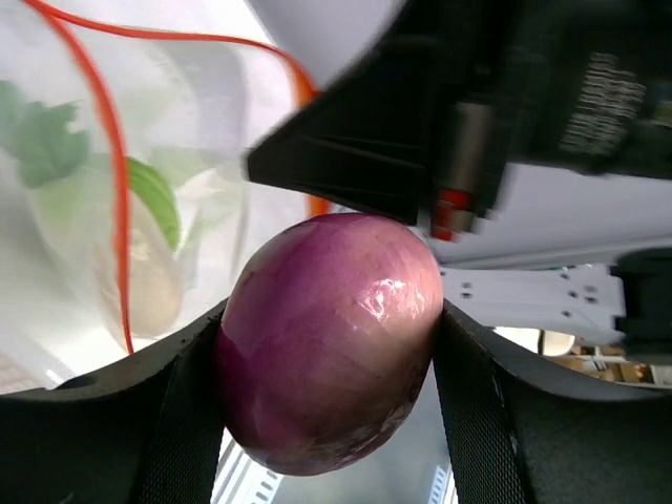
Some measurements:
Could you estimate how far the purple onion at (331, 341) is from the camera? Tell me briefly.

9 cm or so.

What distance is the spot at (90, 16) from the camera at? Tell me briefly.

The camera is 37 cm from the spot at (90, 16).

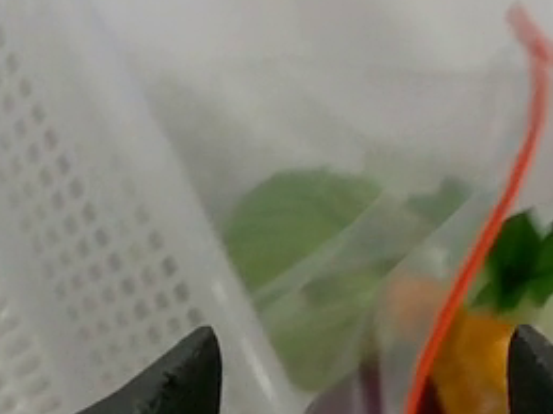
Could you estimate how far the spot at (492, 124) is from the camera? Tell me briefly.

53 cm or so.

What distance is the spot at (184, 169) from the camera at? Tell me briefly.

The camera is 42 cm from the spot at (184, 169).

